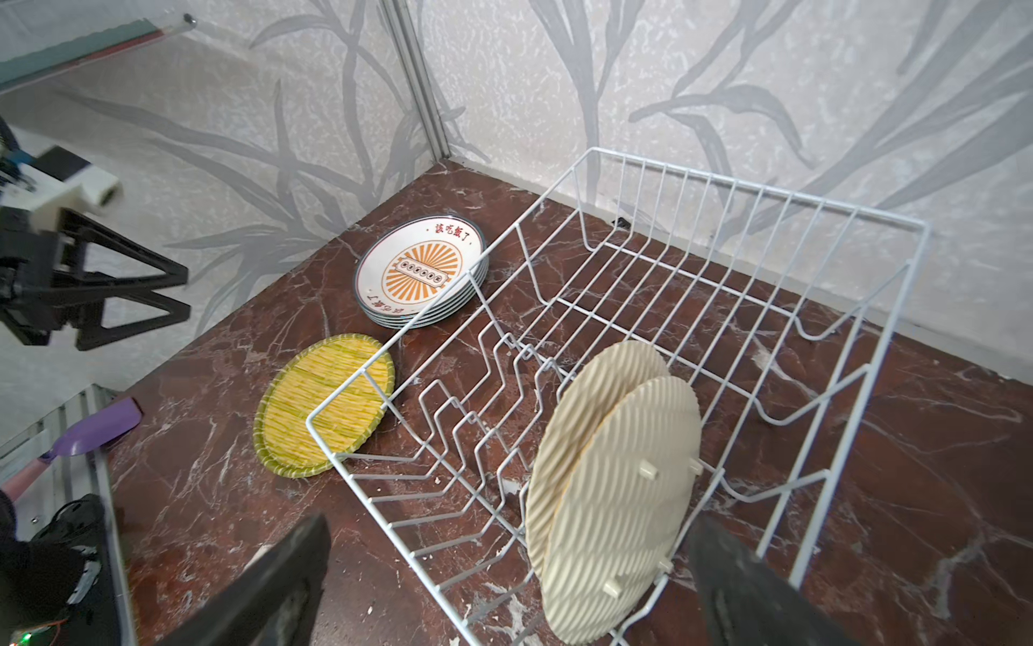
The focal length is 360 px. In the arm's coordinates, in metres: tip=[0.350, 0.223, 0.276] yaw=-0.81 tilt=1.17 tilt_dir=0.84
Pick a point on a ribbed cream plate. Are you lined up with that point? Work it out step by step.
Ribbed cream plate: at (629, 362)
Spot straight below the gripper: (555, 598)
Gap right in the picture ≈ 0.063 m
Gap up in the picture ≈ 0.117 m
Picture right, in the arm's axes = (cos(yaw), sin(yaw)) = (cos(-0.81), sin(-0.81)) = (0.689, -0.724)
Picture up, in the arm's axes = (-sin(yaw), cos(yaw)) = (0.724, 0.689)
Move = gap right × picture right + gap up × picture up = 0.063 × (0.689, -0.724) + 0.117 × (0.724, 0.689) = (0.128, 0.035) m
Target = tip + move = (0.350, 0.223) + (0.128, 0.035) = (0.478, 0.258) m
Distance to move = √(0.128² + 0.035²) = 0.133 m
Lined up (within 0.02 m)? 0.133 ≥ 0.02, so no
